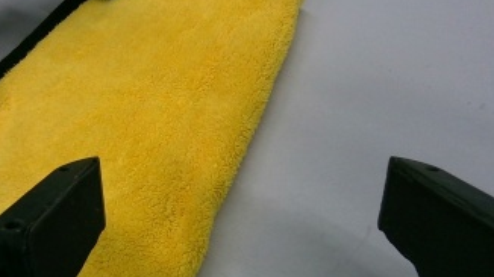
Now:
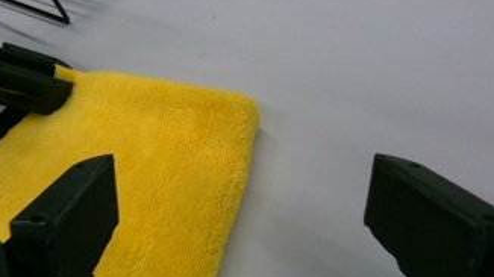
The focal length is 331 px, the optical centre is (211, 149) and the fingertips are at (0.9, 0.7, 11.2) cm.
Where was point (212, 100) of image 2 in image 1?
out of view
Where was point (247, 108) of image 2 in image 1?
out of view
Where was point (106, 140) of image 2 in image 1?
[170, 8]
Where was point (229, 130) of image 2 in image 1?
out of view
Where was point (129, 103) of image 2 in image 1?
out of view
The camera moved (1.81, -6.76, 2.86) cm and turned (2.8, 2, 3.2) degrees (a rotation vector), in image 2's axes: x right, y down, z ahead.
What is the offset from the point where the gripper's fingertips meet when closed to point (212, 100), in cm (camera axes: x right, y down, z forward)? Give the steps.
In image 1: out of view, so can't triangulate
Estimated depth ~ 16.5 cm
Right of the camera = (x - centre x) * depth / focal length = (212 - 211) * 16.5 / 331 = 0.0 cm
Down from the camera = (y - centre y) * depth / focal length = (100 - 149) * 16.5 / 331 = -2.4 cm
Offset = (right, down, depth) - fingertips = (0.0, -2.4, 16.5) - (0.9, 0.7, 11.2) = (-0.9, -3.1, 5.3) cm
Between the fingers? no
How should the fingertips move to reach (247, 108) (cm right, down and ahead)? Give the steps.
In image 1: out of view, so can't triangulate
Estimated depth ~ 15.9 cm
Right of the camera = (x - centre x) * depth / focal length = (247 - 211) * 15.9 / 331 = 1.7 cm
Down from the camera = (y - centre y) * depth / focal length = (108 - 149) * 15.9 / 331 = -2.0 cm
Offset = (right, down, depth) - fingertips = (1.7, -2.0, 15.9) - (0.9, 0.7, 11.2) = (0.8, -2.7, 4.7) cm
Between the fingers? no
